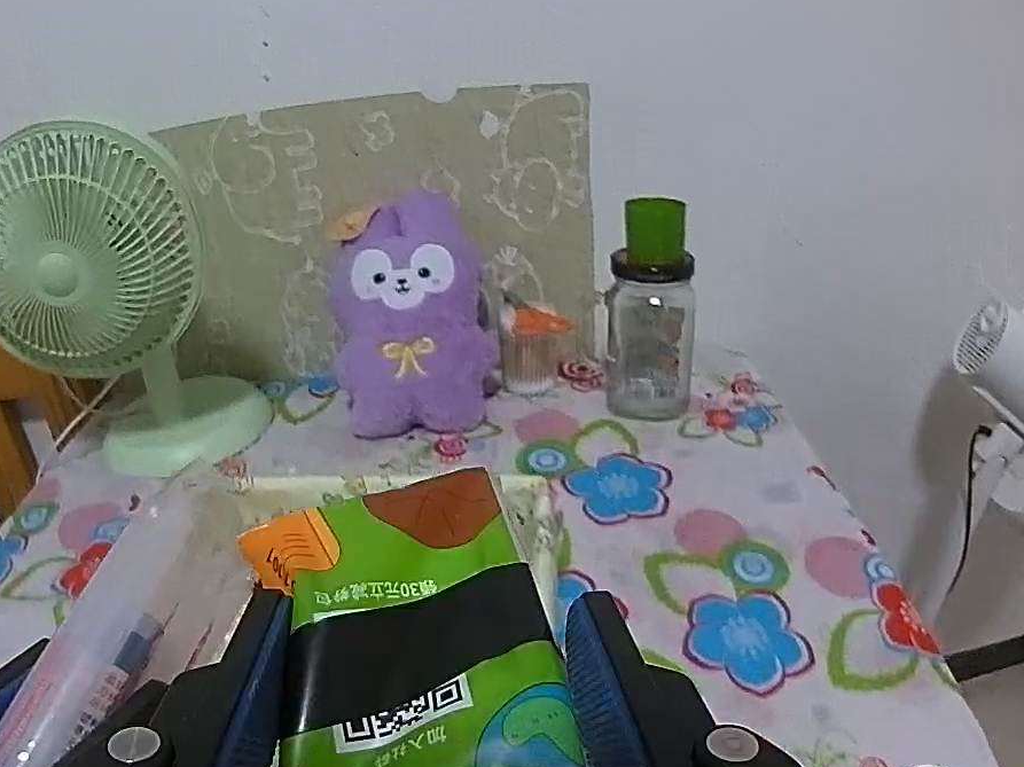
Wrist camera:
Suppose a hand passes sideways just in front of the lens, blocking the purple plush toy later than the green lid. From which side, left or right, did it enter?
right
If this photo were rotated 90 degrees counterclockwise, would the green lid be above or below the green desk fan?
above
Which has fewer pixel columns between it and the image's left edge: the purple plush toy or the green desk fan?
the green desk fan
